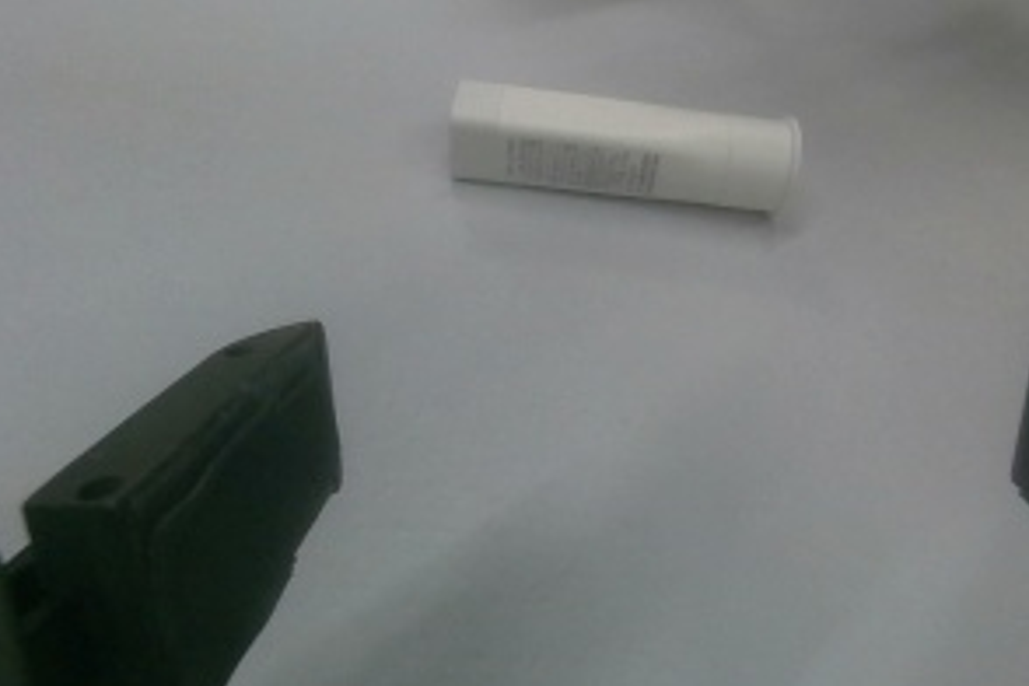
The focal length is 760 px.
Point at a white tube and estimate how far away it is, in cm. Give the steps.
Location: (544, 138)
Endpoints: (454, 129), (794, 169)
Size in the image = √((794 - 454)² + (169 - 129)²) = 342 px
Physical size ≈ 8.7 cm
Distance from the camera = focal length × physical size / size in the image = 760 × 8.7 / 342 = 19.3 cm
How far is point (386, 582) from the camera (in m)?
0.13
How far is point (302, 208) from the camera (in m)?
0.18
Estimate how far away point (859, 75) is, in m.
0.27
